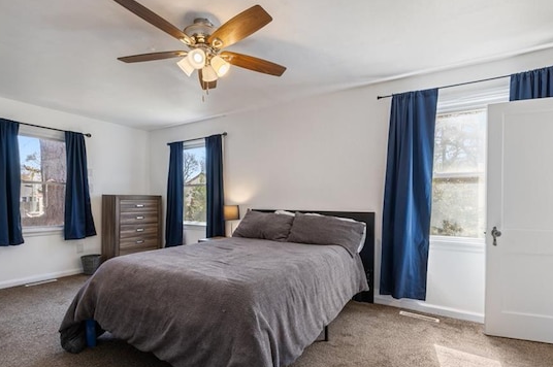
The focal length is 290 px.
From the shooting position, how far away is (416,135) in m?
3.01

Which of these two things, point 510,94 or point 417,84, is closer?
point 510,94

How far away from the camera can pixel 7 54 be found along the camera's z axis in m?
2.67

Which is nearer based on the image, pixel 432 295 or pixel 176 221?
pixel 432 295

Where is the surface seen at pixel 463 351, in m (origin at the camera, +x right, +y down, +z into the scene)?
(1.46, 1.31, 2.20)

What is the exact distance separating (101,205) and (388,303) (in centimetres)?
463

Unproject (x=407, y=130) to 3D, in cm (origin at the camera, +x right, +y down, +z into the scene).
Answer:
(137, -55, 305)

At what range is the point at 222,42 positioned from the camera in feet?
6.76

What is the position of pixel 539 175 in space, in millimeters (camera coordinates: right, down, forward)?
(2197, -62, 2413)

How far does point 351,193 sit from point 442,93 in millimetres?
1404

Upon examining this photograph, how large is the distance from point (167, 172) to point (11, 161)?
2.15 metres

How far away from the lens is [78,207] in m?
4.42

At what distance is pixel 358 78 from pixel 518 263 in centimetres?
232

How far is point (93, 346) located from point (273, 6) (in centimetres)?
286

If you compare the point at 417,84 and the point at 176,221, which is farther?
the point at 176,221

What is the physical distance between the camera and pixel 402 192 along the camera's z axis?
118 inches

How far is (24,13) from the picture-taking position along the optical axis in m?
2.11

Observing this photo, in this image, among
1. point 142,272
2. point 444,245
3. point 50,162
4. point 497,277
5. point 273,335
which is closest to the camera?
point 273,335

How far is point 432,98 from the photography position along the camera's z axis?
2.98 meters

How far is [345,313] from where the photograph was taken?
115 inches

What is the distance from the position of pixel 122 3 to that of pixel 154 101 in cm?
253

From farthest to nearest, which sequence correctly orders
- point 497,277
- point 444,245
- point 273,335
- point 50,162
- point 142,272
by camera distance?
point 50,162 → point 444,245 → point 497,277 → point 142,272 → point 273,335

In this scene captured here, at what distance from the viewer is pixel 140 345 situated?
178cm
